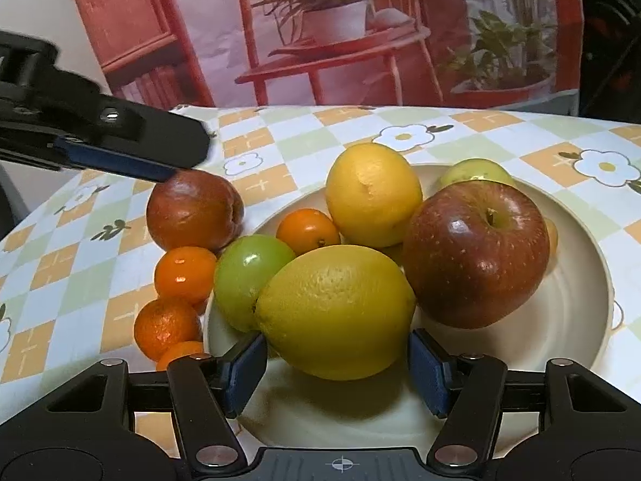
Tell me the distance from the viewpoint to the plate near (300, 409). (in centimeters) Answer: 16.6
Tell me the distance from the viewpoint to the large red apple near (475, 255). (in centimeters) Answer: 14.3
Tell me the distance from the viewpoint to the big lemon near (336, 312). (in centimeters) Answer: 12.5
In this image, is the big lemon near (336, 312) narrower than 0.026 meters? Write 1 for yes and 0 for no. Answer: 0
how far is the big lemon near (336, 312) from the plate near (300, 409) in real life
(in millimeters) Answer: 68
